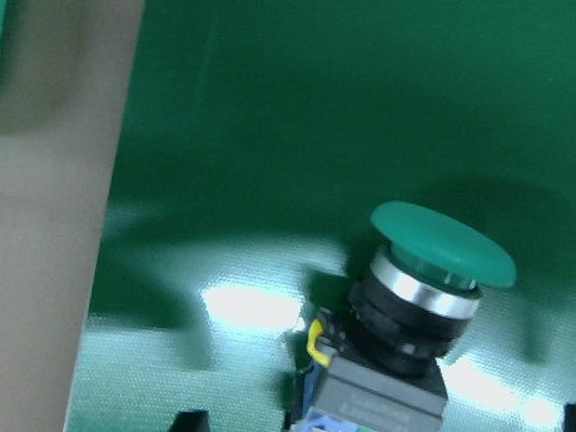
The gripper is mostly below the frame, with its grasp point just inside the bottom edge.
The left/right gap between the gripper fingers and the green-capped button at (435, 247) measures 1.0 centimeters to the right.
